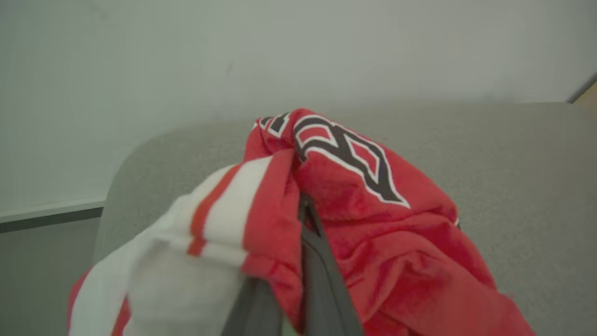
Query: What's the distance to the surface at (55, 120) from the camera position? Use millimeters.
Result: 333
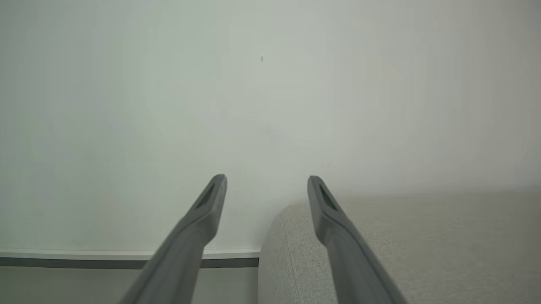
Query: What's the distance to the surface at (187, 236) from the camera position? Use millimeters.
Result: 73
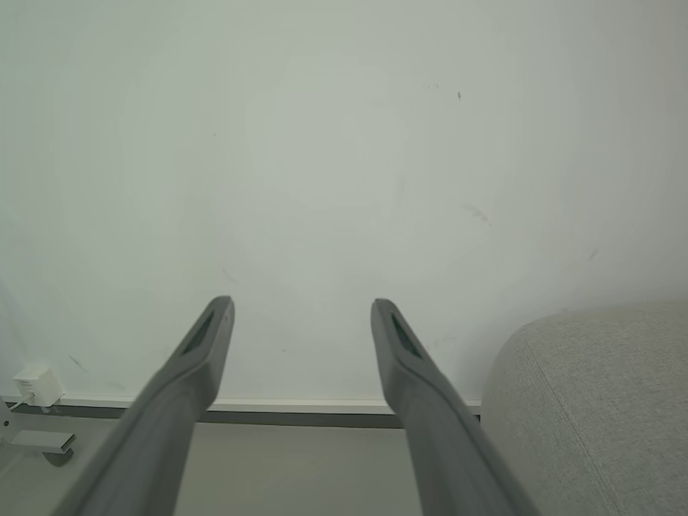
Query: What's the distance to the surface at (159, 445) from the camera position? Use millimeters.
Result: 59
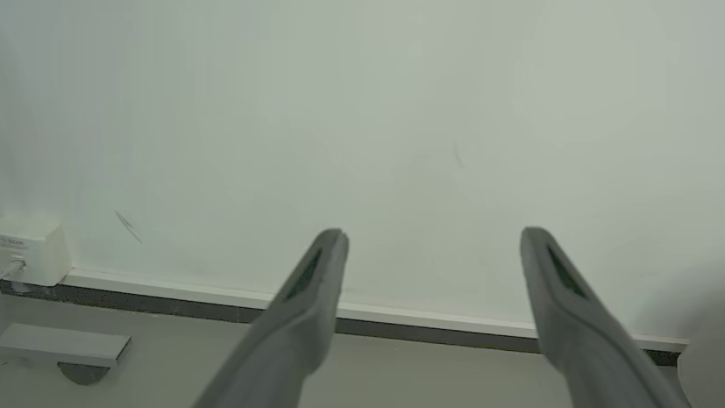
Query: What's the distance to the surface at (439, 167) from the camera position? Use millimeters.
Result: 604
